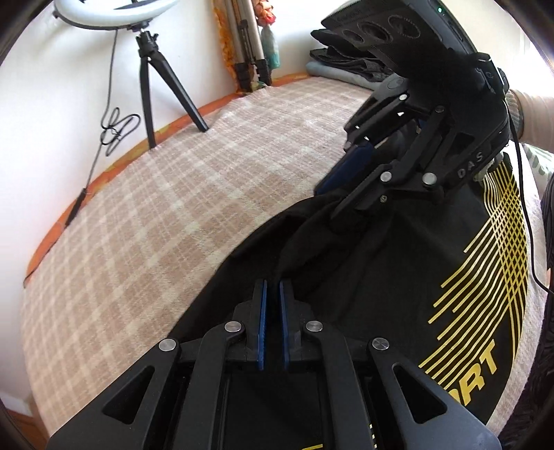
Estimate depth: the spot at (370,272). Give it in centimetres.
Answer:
12.6 centimetres.
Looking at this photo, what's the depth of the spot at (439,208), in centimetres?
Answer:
13.5 centimetres.
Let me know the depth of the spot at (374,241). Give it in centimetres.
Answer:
13.4 centimetres.
